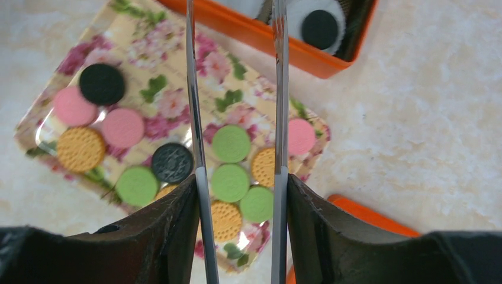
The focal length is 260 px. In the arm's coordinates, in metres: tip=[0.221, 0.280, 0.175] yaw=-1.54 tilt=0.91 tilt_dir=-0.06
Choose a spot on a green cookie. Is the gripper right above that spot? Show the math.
Green cookie: at (231, 177)
Where the gripper would land: (230, 165)
Offset right in the picture ≈ 0.001 m
Offset up in the picture ≈ -0.014 m
Picture right, in the arm's axes = (cos(yaw), sin(yaw)) = (cos(-1.54), sin(-1.54)) = (0.031, -1.000)
Picture up, in the arm's axes = (-sin(yaw), cos(yaw)) = (1.000, 0.031)
Move = offset right × picture right + offset up × picture up = 0.001 × (0.031, -1.000) + (-0.014) × (1.000, 0.031) = (-0.014, -0.001) m
New position = tip + move = (0.221, 0.280) + (-0.014, -0.001) = (0.207, 0.279) m
Distance to move = √((-0.014)² + (-0.001)²) = 0.014 m
Lined up (within 0.02 m)? 0.014 < 0.02, so yes
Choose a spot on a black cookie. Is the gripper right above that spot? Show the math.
Black cookie: at (102, 83)
Where the gripper would land: (230, 165)
Offset right in the picture ≈ -0.139 m
Offset up in the picture ≈ 0.088 m
Picture right, in the arm's axes = (cos(yaw), sin(yaw)) = (cos(-1.54), sin(-1.54)) = (0.031, -1.000)
Picture up, in the arm's axes = (-sin(yaw), cos(yaw)) = (1.000, 0.031)
Move = offset right × picture right + offset up × picture up = -0.139 × (0.031, -1.000) + 0.088 × (1.000, 0.031) = (0.084, 0.142) m
New position = tip + move = (0.221, 0.280) + (0.084, 0.142) = (0.305, 0.422) m
Distance to move = √(0.084² + 0.142²) = 0.165 m
Lined up (within 0.02 m)? 0.165 ≥ 0.02, so no
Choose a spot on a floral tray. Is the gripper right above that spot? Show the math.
Floral tray: at (133, 38)
Where the gripper would land: (230, 165)
Offset right in the picture ≈ -0.113 m
Offset up in the picture ≈ 0.145 m
Picture right, in the arm's axes = (cos(yaw), sin(yaw)) = (cos(-1.54), sin(-1.54)) = (0.031, -1.000)
Picture up, in the arm's axes = (-sin(yaw), cos(yaw)) = (1.000, 0.031)
Move = offset right × picture right + offset up × picture up = -0.113 × (0.031, -1.000) + 0.145 × (1.000, 0.031) = (0.141, 0.117) m
New position = tip + move = (0.221, 0.280) + (0.141, 0.117) = (0.362, 0.397) m
Distance to move = √(0.141² + 0.117²) = 0.183 m
Lined up (within 0.02 m)? 0.183 ≥ 0.02, so no
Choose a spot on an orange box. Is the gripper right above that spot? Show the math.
Orange box: at (244, 29)
Where the gripper would land: (230, 165)
Offset right in the picture ≈ 0.011 m
Offset up in the picture ≈ 0.146 m
Picture right, in the arm's axes = (cos(yaw), sin(yaw)) = (cos(-1.54), sin(-1.54)) = (0.031, -1.000)
Picture up, in the arm's axes = (-sin(yaw), cos(yaw)) = (1.000, 0.031)
Move = offset right × picture right + offset up × picture up = 0.011 × (0.031, -1.000) + 0.146 × (1.000, 0.031) = (0.146, -0.006) m
New position = tip + move = (0.221, 0.280) + (0.146, -0.006) = (0.367, 0.274) m
Distance to move = √(0.146² + (-0.006)²) = 0.146 m
Lined up (within 0.02 m)? 0.146 ≥ 0.02, so no
